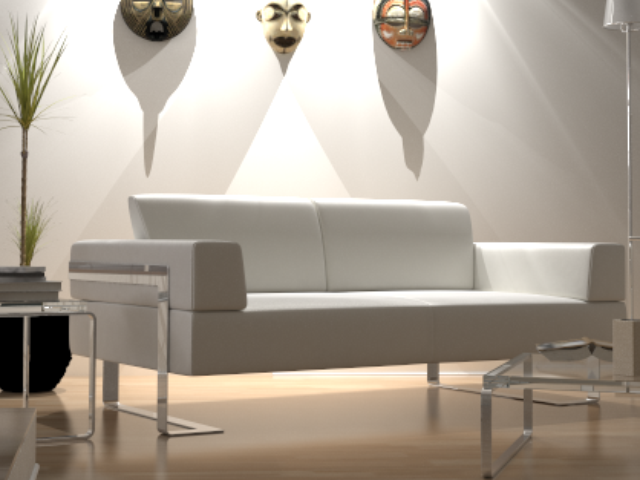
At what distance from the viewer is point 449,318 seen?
4407 mm

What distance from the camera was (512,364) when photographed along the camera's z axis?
12.1 ft

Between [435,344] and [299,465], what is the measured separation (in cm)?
99

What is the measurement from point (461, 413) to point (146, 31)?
7.25 feet

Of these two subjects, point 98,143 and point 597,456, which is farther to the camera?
point 98,143

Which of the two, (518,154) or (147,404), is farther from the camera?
(518,154)

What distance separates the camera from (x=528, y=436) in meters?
4.03

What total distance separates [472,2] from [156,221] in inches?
84.2

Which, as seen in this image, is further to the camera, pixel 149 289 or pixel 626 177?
pixel 626 177

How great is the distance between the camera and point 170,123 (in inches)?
227

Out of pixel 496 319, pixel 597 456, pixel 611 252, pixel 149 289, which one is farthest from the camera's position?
pixel 611 252

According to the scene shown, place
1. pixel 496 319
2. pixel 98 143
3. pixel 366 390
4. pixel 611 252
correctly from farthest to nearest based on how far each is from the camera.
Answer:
pixel 98 143, pixel 366 390, pixel 611 252, pixel 496 319

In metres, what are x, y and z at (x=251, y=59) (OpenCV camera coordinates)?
(-0.30, -0.79, 5.82)

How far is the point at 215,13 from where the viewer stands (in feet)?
19.0

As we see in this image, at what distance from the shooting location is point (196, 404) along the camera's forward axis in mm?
4785

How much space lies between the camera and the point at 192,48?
578cm

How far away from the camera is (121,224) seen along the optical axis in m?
5.73

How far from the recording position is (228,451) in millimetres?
3724

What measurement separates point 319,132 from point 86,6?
1.15 metres

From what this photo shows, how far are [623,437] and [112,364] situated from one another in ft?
5.77

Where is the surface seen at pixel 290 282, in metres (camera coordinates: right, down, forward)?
(-0.11, 0.15, 4.78)

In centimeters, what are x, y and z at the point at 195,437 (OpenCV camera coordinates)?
(-37, 58, 397)

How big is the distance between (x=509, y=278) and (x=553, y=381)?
5.84 ft
